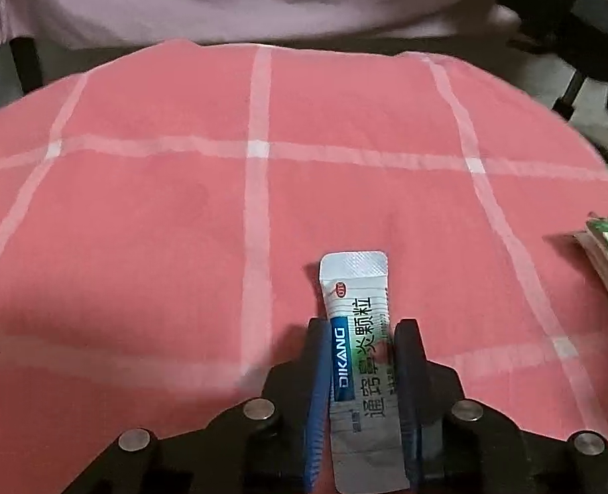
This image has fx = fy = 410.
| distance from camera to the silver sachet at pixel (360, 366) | 11 cm |
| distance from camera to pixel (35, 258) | 13 cm |
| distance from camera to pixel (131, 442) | 7 cm |
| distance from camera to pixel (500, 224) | 16 cm |
